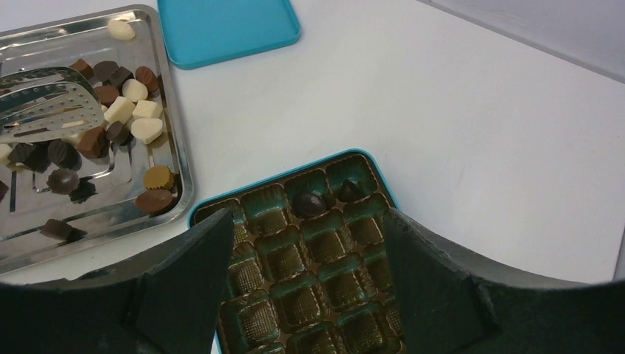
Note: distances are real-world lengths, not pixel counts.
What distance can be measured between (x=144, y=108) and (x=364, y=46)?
0.987ft

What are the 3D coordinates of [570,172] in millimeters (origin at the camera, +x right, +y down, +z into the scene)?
(302, -7, 367)

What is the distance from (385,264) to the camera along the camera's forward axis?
0.312m

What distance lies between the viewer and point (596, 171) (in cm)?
36.7

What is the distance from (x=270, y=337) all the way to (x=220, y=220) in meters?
0.205

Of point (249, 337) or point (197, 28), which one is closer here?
point (249, 337)

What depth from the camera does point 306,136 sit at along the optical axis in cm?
38.5

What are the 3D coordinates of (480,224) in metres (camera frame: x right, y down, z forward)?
(0.182, 0.050, 0.340)

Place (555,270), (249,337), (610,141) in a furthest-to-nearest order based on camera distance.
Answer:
(610,141) > (555,270) > (249,337)

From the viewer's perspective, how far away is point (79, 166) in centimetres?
36.5

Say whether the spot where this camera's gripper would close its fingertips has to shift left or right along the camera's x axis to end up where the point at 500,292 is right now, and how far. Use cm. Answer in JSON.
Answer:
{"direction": "right", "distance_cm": 3.6}

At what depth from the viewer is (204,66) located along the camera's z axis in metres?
0.430

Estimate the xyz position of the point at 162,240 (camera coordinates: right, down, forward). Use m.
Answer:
(-0.155, 0.065, 0.330)

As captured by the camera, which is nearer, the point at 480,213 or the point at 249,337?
the point at 249,337

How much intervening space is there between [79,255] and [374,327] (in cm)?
30.3

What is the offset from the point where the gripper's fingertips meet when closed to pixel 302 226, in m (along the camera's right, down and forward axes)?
(-0.007, 0.031, 0.164)

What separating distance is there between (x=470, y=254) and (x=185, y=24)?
49.4 cm

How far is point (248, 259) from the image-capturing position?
12.20 inches

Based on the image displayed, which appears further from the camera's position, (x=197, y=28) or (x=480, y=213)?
(x=197, y=28)

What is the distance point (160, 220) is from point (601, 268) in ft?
1.489

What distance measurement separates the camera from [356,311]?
295 millimetres

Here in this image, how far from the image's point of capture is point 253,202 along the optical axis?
1.000 feet

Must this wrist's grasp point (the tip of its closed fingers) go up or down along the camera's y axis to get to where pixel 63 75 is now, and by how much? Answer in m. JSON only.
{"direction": "up", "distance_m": 0.084}

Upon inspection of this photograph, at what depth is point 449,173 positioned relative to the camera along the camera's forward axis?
0.365 metres

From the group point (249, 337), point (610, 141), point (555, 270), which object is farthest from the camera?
point (610, 141)

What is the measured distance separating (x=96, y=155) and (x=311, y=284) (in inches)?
11.18

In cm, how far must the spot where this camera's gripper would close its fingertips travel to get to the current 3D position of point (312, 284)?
17.6
